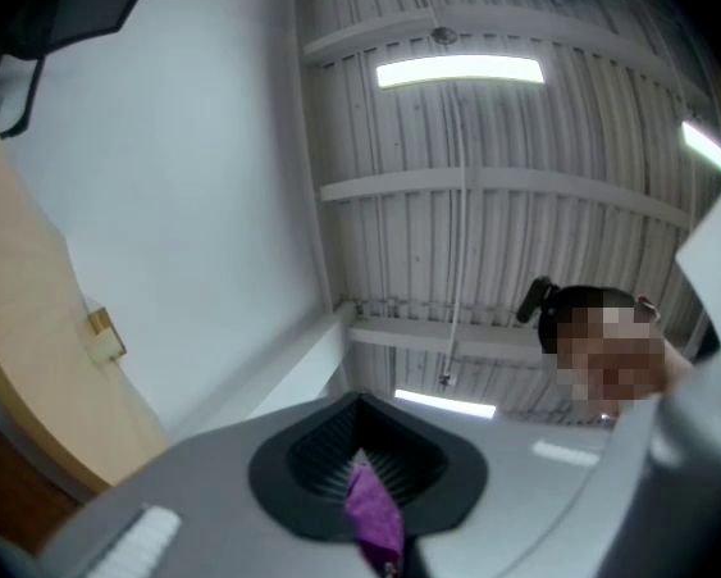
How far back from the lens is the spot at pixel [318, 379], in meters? The spot at pixel [318, 379] sits about 1.616 meters away.
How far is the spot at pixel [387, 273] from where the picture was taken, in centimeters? Roughly 205.5 centimeters from the viewpoint.
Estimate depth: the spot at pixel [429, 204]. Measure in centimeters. Estimated at 164.2 centimeters.
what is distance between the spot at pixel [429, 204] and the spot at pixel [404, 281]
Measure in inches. Roughly 31.6 inches.
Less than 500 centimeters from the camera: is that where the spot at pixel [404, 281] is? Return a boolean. True
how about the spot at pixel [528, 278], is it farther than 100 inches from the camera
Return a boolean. False
